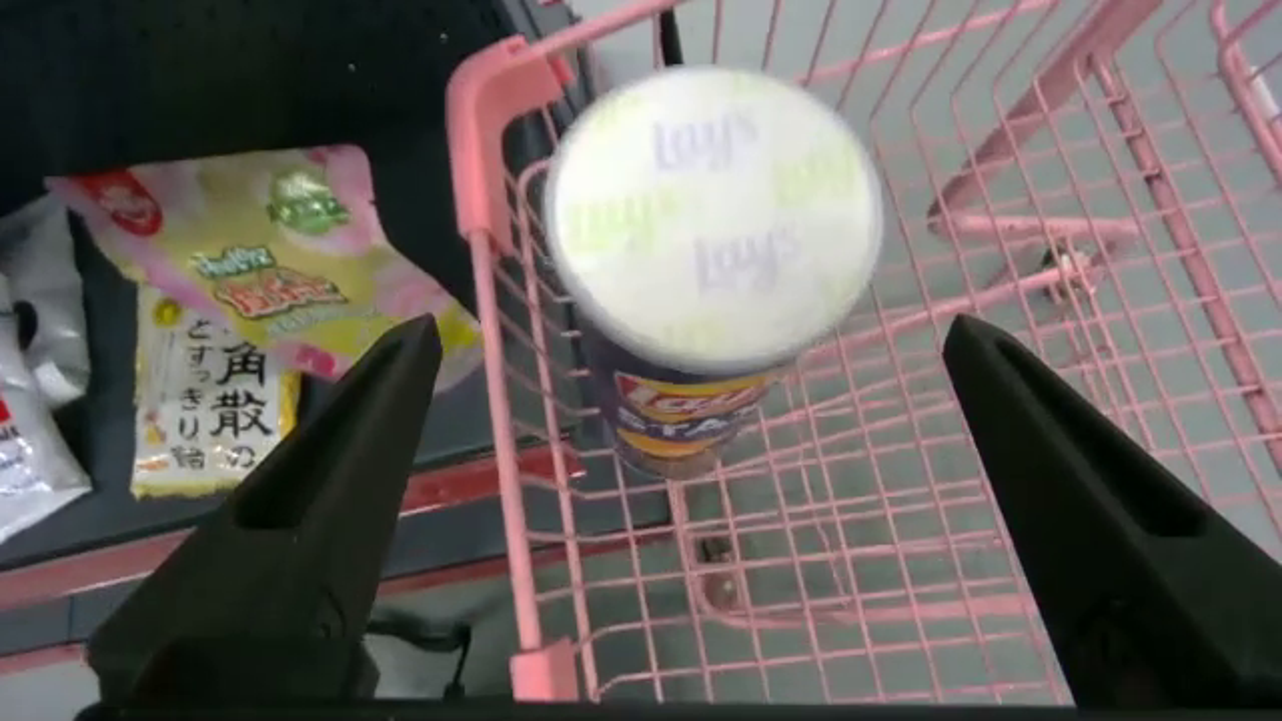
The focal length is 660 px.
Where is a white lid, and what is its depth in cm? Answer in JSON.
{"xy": [714, 199], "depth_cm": 13.0}
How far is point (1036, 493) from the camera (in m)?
0.096
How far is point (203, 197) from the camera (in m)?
0.320
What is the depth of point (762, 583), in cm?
88.9
